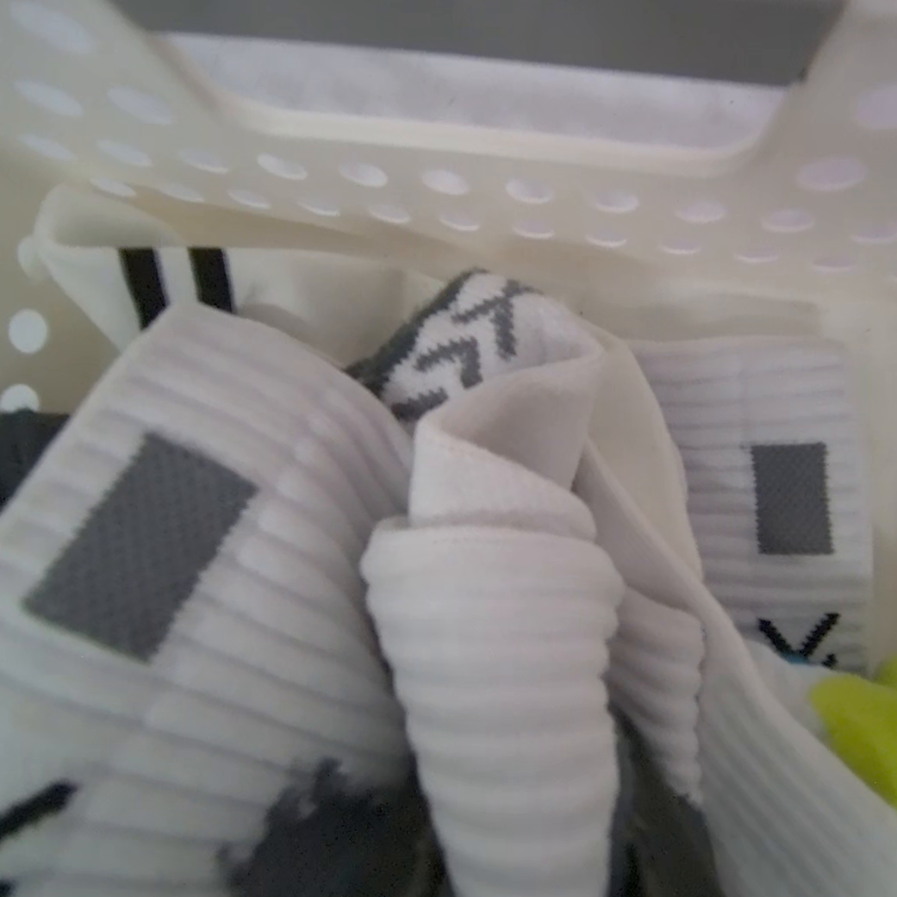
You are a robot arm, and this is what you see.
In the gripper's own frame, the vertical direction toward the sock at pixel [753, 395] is up.
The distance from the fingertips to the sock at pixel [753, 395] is 7.3 cm.
